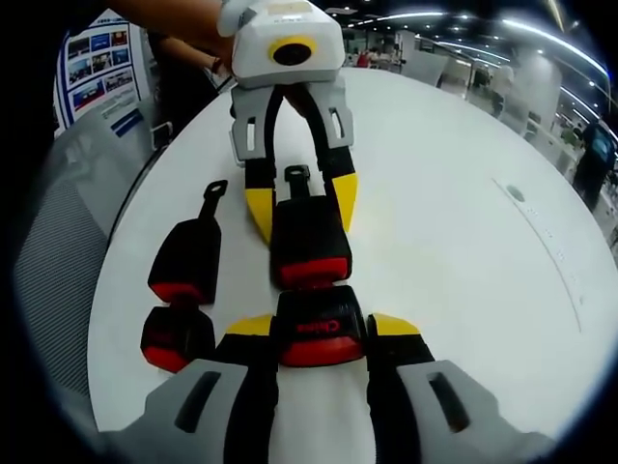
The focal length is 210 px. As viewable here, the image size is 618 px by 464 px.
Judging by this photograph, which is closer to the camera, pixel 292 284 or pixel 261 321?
pixel 261 321

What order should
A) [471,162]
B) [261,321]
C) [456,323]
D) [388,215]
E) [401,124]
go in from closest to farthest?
[261,321], [456,323], [388,215], [471,162], [401,124]

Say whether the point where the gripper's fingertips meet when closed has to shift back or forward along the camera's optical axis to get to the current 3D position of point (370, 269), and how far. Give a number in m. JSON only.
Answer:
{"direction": "forward", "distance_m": 0.030}

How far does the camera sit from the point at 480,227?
0.590 ft

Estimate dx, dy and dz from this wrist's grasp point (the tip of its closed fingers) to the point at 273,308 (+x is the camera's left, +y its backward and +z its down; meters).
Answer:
(0.033, -0.010, -0.007)

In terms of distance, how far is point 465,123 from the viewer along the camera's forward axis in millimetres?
416

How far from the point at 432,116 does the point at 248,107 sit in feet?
1.669

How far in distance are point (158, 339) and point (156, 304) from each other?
6.5cm

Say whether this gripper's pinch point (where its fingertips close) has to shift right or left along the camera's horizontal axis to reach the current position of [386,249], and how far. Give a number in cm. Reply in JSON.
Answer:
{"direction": "right", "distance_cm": 5.7}

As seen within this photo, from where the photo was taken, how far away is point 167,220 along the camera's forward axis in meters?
0.201

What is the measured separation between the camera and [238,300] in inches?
5.51

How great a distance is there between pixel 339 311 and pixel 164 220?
22.5cm

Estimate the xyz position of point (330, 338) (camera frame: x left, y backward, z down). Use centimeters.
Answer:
(-0.8, -9.7, 5.6)

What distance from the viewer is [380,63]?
2.987 m

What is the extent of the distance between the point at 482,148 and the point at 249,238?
50.8 cm

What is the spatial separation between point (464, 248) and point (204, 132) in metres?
0.533

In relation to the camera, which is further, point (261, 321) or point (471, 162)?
point (471, 162)

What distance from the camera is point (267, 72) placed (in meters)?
0.105

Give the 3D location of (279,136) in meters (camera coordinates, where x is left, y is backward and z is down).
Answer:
(0.061, -0.324, -0.163)

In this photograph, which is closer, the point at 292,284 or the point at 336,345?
the point at 336,345

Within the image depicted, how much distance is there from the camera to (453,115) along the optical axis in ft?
1.463

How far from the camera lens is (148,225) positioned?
0.197 m

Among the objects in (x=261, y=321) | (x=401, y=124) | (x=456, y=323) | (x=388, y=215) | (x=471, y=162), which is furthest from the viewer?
(x=401, y=124)

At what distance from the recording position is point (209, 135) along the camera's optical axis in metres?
0.376

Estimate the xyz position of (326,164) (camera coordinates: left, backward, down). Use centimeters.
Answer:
(-0.9, -15.4, -5.2)

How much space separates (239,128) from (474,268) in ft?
0.772

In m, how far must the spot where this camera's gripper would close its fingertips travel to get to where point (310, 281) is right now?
0.031
